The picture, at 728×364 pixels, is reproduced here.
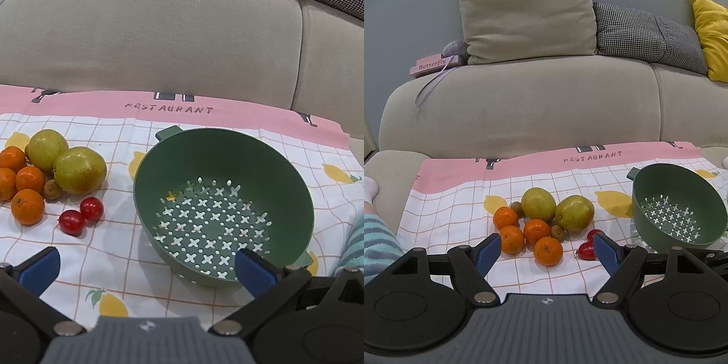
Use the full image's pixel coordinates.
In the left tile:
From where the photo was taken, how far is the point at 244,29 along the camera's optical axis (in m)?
0.500

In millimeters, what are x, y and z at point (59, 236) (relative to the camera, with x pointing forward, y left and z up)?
(295, 144, -65)

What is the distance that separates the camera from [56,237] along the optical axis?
0.964ft

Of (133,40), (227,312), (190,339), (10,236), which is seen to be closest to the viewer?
(190,339)

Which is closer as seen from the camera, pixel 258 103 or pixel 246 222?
pixel 246 222

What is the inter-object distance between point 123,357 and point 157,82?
565mm

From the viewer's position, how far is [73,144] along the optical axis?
0.412 metres

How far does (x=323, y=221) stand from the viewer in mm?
354

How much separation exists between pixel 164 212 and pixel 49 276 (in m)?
0.236

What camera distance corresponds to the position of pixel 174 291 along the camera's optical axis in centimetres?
27.3

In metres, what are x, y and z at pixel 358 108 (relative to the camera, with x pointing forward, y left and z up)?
(0.550, -0.441, 0.179)

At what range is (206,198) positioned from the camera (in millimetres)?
365

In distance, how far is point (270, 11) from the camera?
0.483 metres

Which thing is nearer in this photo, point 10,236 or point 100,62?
point 10,236

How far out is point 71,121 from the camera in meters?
0.451

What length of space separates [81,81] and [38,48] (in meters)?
0.138

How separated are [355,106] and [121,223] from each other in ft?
1.961
